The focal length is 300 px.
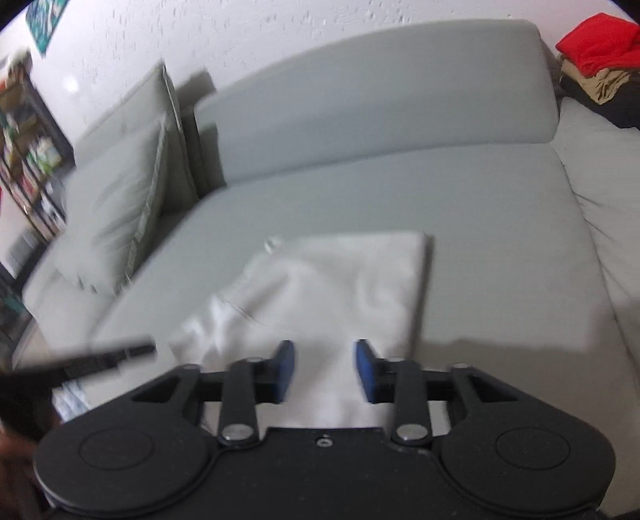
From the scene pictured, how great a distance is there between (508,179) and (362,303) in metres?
0.284

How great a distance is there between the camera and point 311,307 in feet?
0.991

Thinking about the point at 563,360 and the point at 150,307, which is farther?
the point at 150,307

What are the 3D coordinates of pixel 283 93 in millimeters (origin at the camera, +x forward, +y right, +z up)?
(567, -100, 408)

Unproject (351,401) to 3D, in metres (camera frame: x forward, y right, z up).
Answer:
(0.210, 0.017, -0.093)

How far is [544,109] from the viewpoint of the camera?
36.3cm

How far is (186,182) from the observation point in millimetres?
748

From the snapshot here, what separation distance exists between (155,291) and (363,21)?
0.718 m

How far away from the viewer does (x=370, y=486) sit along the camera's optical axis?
43 mm

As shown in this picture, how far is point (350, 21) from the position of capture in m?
0.491

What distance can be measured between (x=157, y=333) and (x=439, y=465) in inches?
17.05

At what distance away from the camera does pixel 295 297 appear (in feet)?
1.048

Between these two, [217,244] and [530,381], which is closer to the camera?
[530,381]

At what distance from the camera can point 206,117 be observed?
68.0 centimetres

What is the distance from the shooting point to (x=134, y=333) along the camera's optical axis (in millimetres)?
406

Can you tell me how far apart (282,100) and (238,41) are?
278 millimetres

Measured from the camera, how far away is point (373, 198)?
425 mm

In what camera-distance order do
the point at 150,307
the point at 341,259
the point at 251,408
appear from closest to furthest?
the point at 251,408, the point at 341,259, the point at 150,307

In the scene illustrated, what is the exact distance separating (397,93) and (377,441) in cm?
57.7

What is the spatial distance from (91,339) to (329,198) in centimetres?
55.6

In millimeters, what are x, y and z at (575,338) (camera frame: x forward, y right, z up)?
(172, 196, -48)

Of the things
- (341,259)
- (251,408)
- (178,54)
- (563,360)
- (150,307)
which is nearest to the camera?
(251,408)

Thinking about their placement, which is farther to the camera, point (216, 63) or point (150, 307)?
point (216, 63)
